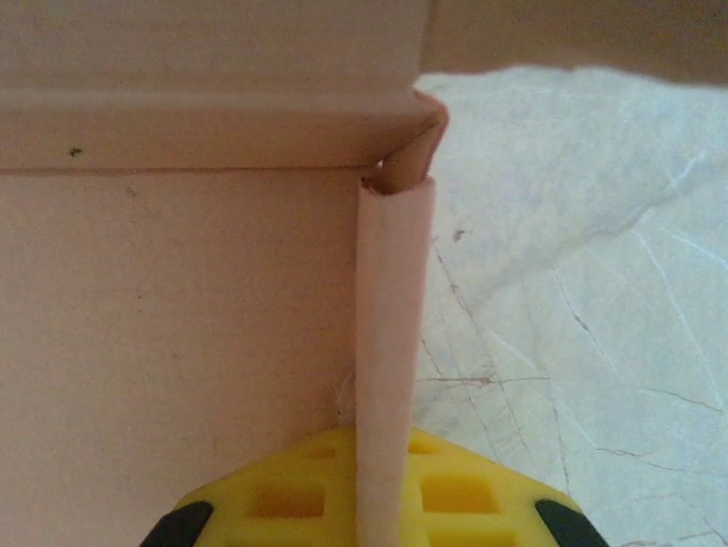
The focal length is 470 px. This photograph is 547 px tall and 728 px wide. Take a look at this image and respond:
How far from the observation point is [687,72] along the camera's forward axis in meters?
0.086

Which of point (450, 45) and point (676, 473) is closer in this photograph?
point (450, 45)

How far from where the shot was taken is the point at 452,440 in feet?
0.325

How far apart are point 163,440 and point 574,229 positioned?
0.293 ft

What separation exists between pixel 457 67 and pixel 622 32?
31 millimetres

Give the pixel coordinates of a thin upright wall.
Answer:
(387, 345)

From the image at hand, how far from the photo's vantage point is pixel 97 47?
0.069m

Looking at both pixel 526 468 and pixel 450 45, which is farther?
pixel 526 468

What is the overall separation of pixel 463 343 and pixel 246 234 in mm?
47

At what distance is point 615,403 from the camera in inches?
4.09

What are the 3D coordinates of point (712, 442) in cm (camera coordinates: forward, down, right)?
(11.2, 4.1, 8.5)

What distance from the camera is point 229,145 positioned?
0.245ft

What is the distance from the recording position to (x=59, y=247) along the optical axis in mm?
77

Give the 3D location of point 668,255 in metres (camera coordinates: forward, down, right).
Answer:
(0.096, -0.004, 0.064)

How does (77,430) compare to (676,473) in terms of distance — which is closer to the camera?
(77,430)

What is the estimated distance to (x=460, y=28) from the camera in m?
0.078

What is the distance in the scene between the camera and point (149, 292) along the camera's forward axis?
0.265ft

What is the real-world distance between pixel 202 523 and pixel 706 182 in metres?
0.109
